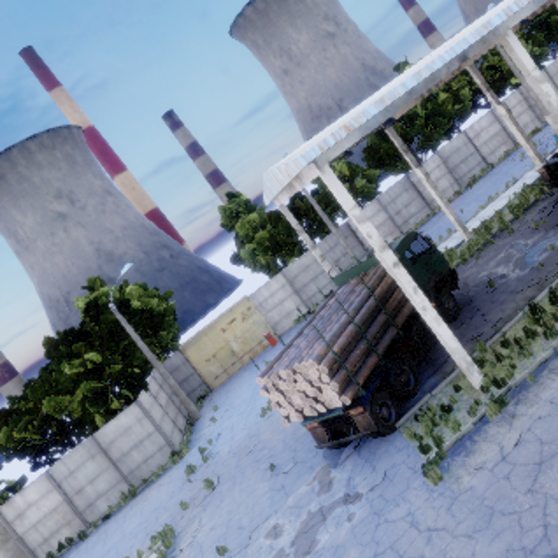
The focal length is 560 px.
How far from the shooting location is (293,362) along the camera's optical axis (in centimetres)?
1752

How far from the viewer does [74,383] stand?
3571cm

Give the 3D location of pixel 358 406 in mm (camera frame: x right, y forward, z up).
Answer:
(2449, 17101, -3615)

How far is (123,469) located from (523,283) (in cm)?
2352

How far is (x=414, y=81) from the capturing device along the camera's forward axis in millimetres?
14367

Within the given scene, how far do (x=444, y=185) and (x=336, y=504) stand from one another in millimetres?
31093

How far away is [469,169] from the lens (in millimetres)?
42321

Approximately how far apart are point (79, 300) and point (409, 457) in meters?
34.1

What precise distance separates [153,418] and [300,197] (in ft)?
65.5

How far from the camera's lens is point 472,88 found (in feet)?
151

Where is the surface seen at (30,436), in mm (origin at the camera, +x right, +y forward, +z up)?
(-13635, 35268, -8401)

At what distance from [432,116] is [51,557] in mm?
37716

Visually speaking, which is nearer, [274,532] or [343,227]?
[274,532]

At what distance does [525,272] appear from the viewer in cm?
2050

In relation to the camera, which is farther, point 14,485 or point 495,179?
point 495,179

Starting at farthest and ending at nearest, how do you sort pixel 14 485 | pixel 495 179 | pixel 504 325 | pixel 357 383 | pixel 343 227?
pixel 343 227 → pixel 495 179 → pixel 14 485 → pixel 504 325 → pixel 357 383

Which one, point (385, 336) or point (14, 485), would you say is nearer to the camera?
point (385, 336)

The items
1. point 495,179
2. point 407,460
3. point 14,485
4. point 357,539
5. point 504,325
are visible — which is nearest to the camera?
point 357,539

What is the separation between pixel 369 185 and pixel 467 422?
103 ft

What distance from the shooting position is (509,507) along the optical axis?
1150 cm

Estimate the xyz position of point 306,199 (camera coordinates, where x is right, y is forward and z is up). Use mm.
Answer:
(2284, 43801, 6489)

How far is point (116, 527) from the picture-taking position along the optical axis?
29.7m

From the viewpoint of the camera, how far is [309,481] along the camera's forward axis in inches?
746
